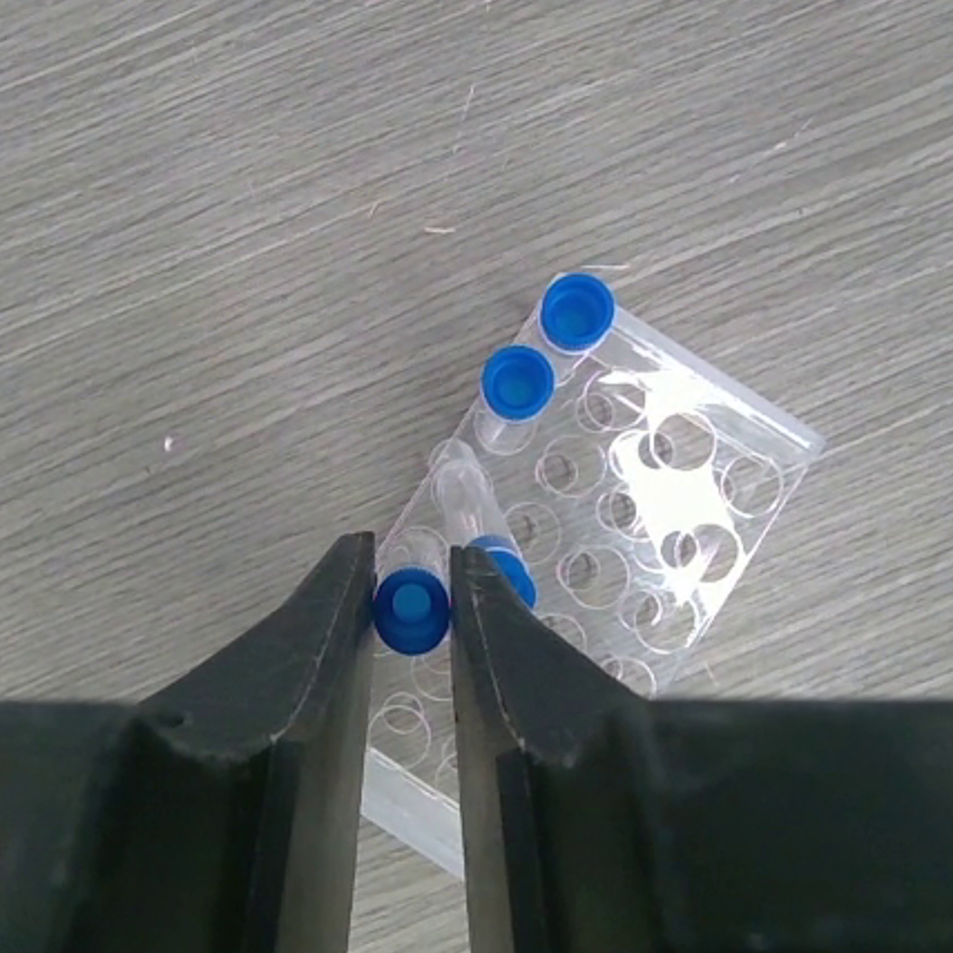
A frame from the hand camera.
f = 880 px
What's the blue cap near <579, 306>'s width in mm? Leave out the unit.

16

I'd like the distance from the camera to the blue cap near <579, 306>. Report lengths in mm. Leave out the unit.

191

